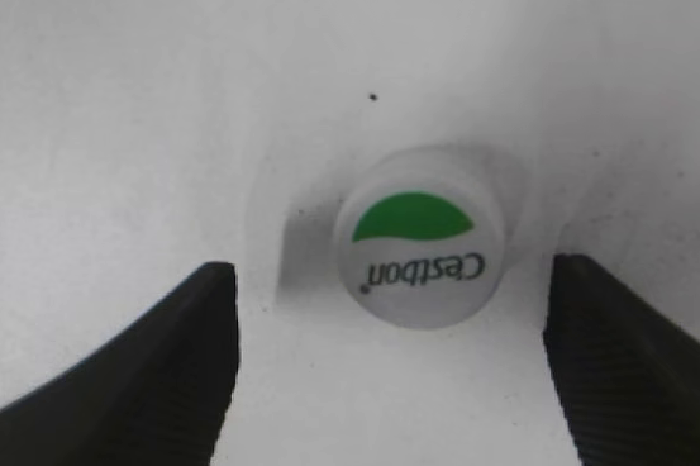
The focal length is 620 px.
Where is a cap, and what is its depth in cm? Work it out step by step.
Pixel: (422, 236)
Edges: (420, 150), (420, 328)
Span in pixels = 328 - 150 = 178 px
Real span ≈ 3.3 cm
Distance = focal length · real span / span in pixels = 620 · 3.3 / 178 = 11.5 cm
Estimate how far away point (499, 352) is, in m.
0.122
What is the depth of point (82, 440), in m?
0.066
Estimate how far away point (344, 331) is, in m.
0.127
